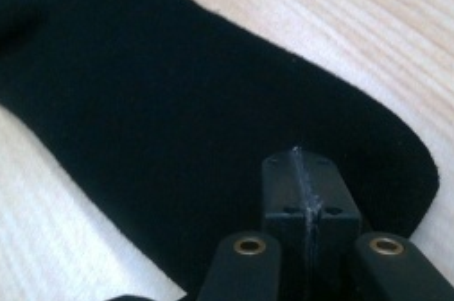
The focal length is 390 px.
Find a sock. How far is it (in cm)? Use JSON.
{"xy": [160, 99], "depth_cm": 12.2}
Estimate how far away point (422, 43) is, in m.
0.137
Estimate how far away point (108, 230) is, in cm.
11.8
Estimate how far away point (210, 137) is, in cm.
10.9
